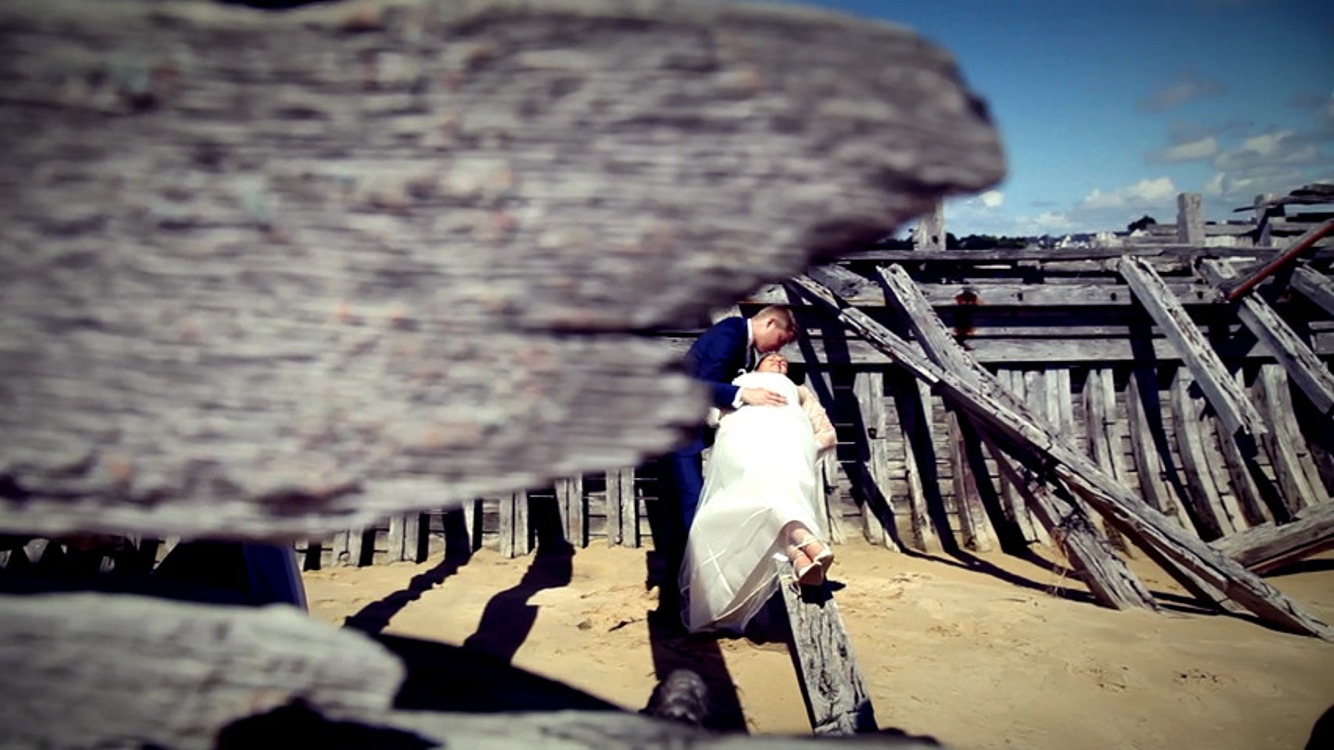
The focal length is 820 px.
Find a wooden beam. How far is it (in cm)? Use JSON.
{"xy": [1048, 503], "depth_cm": 470.6}
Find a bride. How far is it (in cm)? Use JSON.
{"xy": [756, 503], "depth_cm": 367.4}
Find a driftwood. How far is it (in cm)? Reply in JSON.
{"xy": [1084, 478], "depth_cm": 444.6}
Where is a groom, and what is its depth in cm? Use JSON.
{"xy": [718, 377], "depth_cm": 426.1}
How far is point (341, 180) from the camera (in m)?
1.255
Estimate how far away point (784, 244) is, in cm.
125.4
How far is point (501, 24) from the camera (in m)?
1.240
